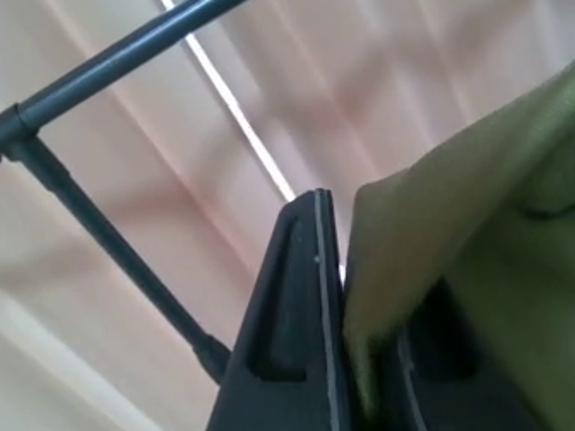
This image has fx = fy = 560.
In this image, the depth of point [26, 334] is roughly 79.3 cm.
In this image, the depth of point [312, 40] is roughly 69.0 cm.
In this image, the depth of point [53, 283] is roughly 76.8 cm.
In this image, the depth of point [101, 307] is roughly 81.3 cm.
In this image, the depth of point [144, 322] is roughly 85.1 cm.
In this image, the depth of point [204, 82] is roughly 64.8 cm.
